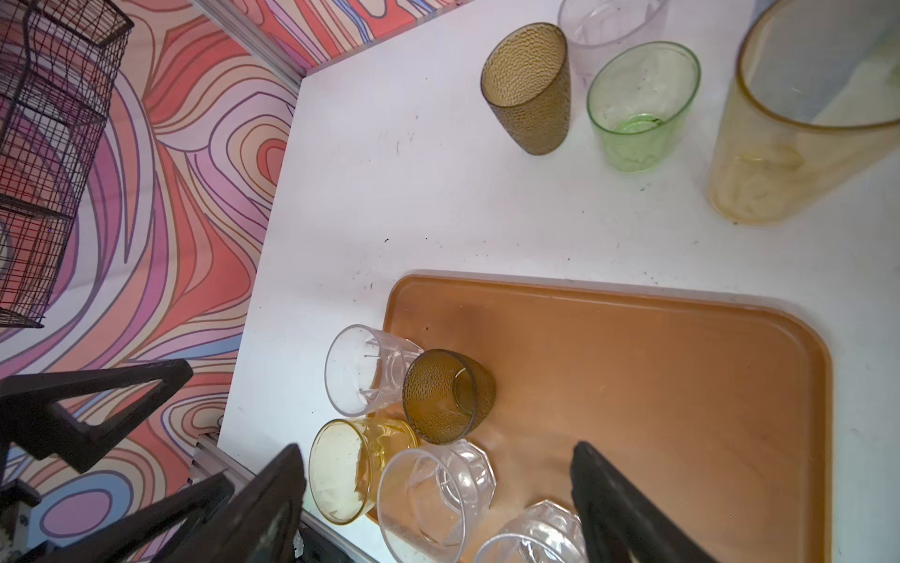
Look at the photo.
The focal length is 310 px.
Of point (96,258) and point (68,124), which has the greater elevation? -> Point (68,124)
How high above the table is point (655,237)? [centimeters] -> 0.0 cm
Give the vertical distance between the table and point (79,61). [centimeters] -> 28.5 cm
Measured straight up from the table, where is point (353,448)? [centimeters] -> 7.8 cm
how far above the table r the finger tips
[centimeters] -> 24.0 cm
